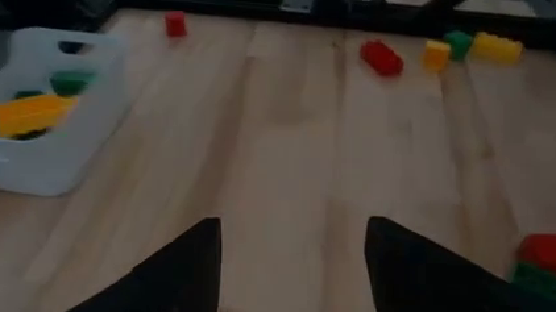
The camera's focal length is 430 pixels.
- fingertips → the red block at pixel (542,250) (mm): 345
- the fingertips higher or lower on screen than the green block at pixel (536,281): higher
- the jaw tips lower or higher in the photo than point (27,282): higher
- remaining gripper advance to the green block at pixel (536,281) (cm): 19.8
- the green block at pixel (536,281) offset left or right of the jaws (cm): 21.7 to the right
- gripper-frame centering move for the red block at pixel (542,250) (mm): 230 to the right, 135 down
